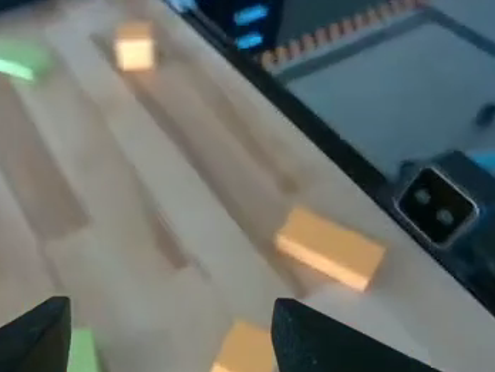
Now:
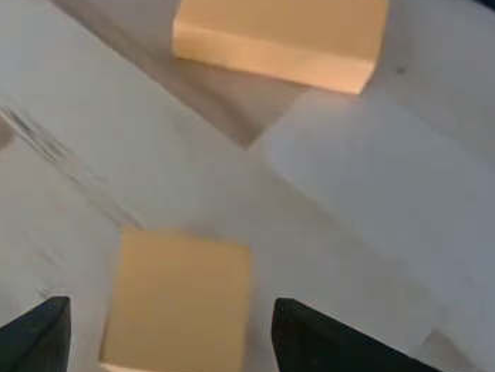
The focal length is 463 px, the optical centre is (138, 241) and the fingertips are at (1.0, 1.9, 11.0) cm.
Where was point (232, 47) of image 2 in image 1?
[304, 254]
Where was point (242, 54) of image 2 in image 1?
[308, 258]
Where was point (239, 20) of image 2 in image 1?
[310, 243]
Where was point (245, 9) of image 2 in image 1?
[314, 238]
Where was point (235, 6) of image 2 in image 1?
[310, 236]
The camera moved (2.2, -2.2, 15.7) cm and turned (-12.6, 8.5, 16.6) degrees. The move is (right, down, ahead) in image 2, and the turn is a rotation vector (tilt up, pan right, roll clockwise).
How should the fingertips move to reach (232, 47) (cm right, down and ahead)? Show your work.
Match in image 1: (304, 254)
Lens distortion: small
Corrected for the turn = (304, 254) rotated by (12.6, -8.5, -16.6) degrees = (216, 116)
Disparity in y = 116 - 47 = 69 px
Pixels from centre = 116 - 241 = -125 px
Depth = (focal length × move down - pixels from centre × move ahead) / disparity = (463 × (-2.2) - (-125) × 15.7) / 69 = (-1018.6 - (-1962.5)) / 69 = 943.9 / 69 = 13.7 cm
Right of the camera = (x - centre x) × depth / focal length = (232 - 138) × 13.7 / 463 = 2.8 cm
Down from the camera = (y - centre y) × depth / focal length = (47 - 241) × 13.7 / 463 = -5.7 cm
Offset = (right, down, depth) - fingertips = (2.8, -5.7, 13.7) - (1.0, 1.9, 11.0) = (1.8, -7.6, 2.7) cm
Between the fingers? no
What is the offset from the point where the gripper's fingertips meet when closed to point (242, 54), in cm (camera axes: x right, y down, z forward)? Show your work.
Match in image 1: (308, 258)
Lens distortion: small
Corrected for the turn = (308, 258) rotated by (12.6, -8.5, -16.6) degrees = (221, 119)
Disparity in y = 119 - 54 = 65 px
Pixels from centre = 119 - 241 = -122 px
Depth = (focal length × move down - pixels from centre × move ahead) / disparity = (463 × (-2.2) - (-122) × 15.7) / 65 = (-1018.6 - (-1915.4)) / 65 = 896.8 / 65 = 13.8 cm
Right of the camera = (x - centre x) × depth / focal length = (242 - 138) × 13.8 / 463 = 3.1 cm
Down from the camera = (y - centre y) × depth / focal length = (54 - 241) × 13.8 / 463 = -5.6 cm
Offset = (right, down, depth) - fingertips = (3.1, -5.6, 13.8) - (1.0, 1.9, 11.0) = (2.1, -7.5, 2.8) cm
Between the fingers? no
